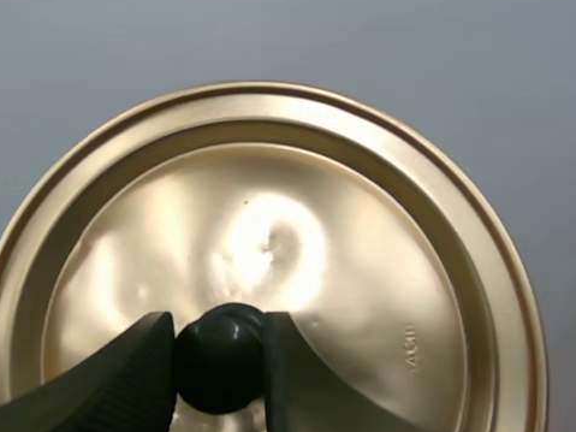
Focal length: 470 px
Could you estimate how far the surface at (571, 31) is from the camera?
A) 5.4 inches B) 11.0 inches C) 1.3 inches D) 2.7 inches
B)
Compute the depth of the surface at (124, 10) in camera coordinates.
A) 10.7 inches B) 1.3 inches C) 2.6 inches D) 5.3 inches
A)
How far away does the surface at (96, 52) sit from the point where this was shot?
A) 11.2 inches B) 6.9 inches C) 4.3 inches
A)
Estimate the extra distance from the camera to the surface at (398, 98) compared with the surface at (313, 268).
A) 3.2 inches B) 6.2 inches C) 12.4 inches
B)
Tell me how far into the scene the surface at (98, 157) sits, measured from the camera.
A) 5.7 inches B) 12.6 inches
A)
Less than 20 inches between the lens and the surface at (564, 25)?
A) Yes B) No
A)
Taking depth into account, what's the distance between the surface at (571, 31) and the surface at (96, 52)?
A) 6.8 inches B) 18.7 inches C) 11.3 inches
C)
